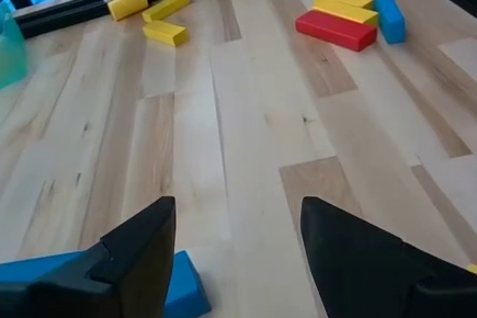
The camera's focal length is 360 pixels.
In terms of the image's left and right, which way does the red block at pixel (352,34) go to reach the yellow block at pixel (162,32)?
left
Which vertical image direction should the gripper follow to keep its distance from the yellow block at pixel (162,32)?
down
